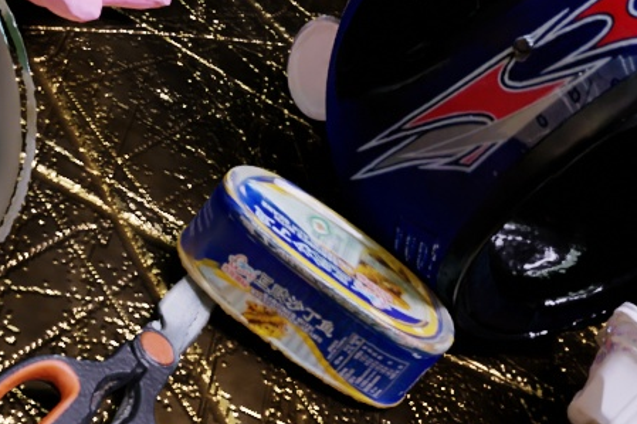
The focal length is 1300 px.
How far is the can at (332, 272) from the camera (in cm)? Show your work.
Opposite edges: (205, 202), (429, 370)
Actual size ≈ 14.6 cm
Size in the image = √((429 − 205)² + (370 − 202)²) = 280 px
Distance from the camera = focal length × actual size ÷ size in the image = 1300 × 14.6 ÷ 280 = 67.8 cm
